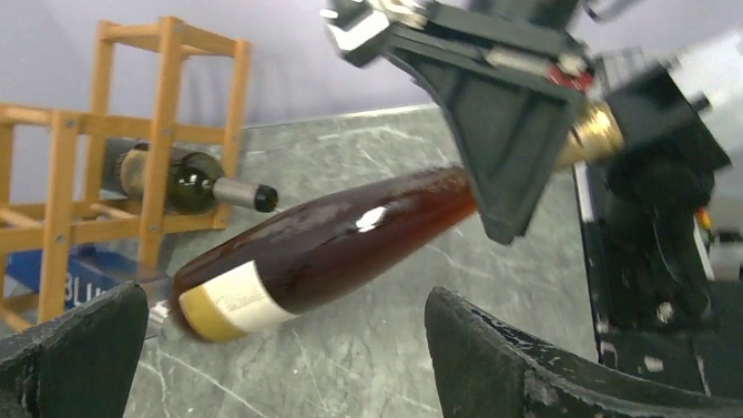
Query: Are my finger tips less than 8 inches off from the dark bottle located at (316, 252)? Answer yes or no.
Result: Yes
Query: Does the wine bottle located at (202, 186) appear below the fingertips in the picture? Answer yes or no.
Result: No
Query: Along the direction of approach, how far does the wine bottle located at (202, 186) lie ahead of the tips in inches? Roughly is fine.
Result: Roughly 12 inches
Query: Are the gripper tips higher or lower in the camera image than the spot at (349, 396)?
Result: Higher
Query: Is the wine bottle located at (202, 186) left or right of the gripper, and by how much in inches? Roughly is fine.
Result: Left 4 inches
